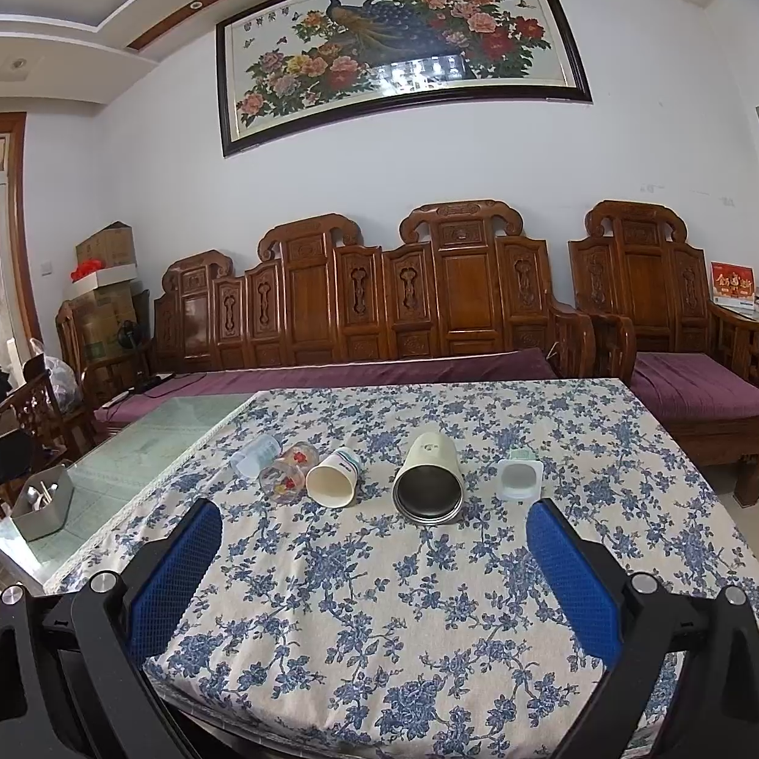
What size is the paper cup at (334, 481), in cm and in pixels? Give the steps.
Real span ≈ 9.0 cm
Edge pixels: (313, 499), (360, 462)
Span in the image = sqrt((360 - 313)^2 + (499 - 462)^2) = 60 px
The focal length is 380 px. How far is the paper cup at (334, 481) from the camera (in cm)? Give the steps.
Depth = focal length * real span / span in the image = 380 * 9.0 / 60 = 57.0 cm
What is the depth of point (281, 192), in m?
1.603
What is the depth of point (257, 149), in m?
1.539
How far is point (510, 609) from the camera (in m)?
0.326
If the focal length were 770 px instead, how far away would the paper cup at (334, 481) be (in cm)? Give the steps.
Depth = focal length * real span / span in the image = 770 * 9.0 / 60 = 115.5 cm
